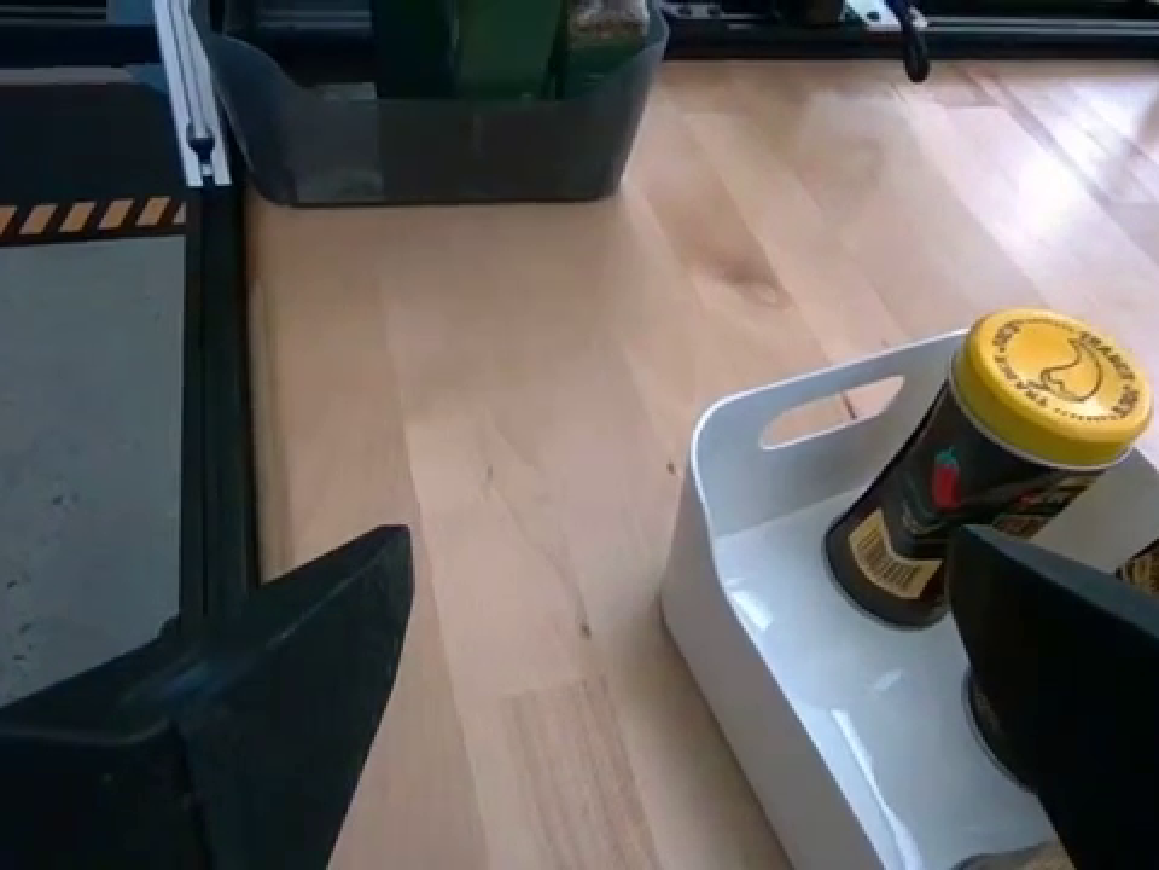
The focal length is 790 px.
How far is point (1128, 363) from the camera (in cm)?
20.4
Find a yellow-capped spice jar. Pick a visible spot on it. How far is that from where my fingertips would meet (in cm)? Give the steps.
Where the fingertips would meet: pixel (685, 566), depth ≈ 10.9 cm
Yellow-capped spice jar: pixel (1039, 412), depth ≈ 19.0 cm
Forward = object depth - fingertip depth = 19.0 - 10.9 = 8.1 cm
Right of the fingertips ≈ 9.4 cm
Down from the fingertips ≈ -2.4 cm
Straight-line distance = √(forward² + right² + down²) = √(8.1² + 9.4² + (-2.4)²) = 12.6 cm
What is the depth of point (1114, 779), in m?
0.080
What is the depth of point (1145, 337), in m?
0.397
